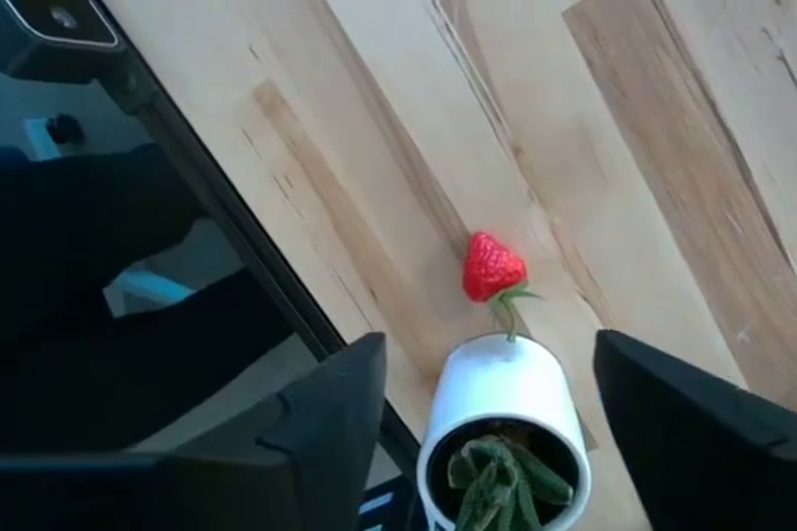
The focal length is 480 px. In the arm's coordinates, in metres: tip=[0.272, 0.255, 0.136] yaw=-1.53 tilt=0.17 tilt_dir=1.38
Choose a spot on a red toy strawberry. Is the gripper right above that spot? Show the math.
Red toy strawberry: pixel (495, 267)
Going straight down, the gripper lands at: (522, 214)
Offset right in the picture ≈ -0.011 m
Offset up in the picture ≈ -0.021 m
Picture right, in the arm's axes = (cos(yaw), sin(yaw)) = (cos(-1.53), sin(-1.53)) = (0.041, -0.999)
Picture up, in the arm's axes = (-sin(yaw), cos(yaw)) = (0.999, 0.041)
Move = offset right * picture right + offset up * picture up = -0.011 * (0.041, -0.999) + (-0.021) * (0.999, 0.041) = (-0.021, 0.010) m
Target = tip + move = (0.272, 0.255) + (-0.021, 0.010) = (0.251, 0.265) m
Length of the move = sqrt((-0.021)^2 + 0.010^2) = 0.023 m
Lined up (within 0.02 m)? 0.023 >= 0.02, so no
